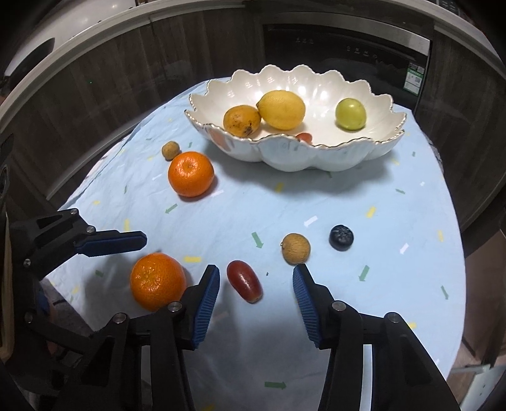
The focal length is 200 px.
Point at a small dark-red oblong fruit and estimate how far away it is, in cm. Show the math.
Position in the image: (243, 279)
Opposite edges: (234, 288), (255, 273)
Size in the image = √((255 - 234)² + (288 - 273)²) = 26 px
True size ≈ 1.8 cm
Depth = focal length · true size / size in the image = 200 · 1.8 / 26 = 13.8 cm
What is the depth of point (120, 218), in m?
0.19
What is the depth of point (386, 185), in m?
0.18
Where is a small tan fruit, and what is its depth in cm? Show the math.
Position in the image: (296, 247)
Opposite edges: (281, 250), (310, 246)
Size in the image = √((310 - 281)² + (250 - 246)²) = 29 px
True size ≈ 2.1 cm
Depth = focal length · true size / size in the image = 200 · 2.1 / 29 = 14.5 cm
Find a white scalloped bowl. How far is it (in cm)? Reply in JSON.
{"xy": [336, 149], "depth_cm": 13.4}
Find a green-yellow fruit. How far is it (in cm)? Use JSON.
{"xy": [350, 112], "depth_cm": 21.5}
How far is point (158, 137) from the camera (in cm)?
28.1
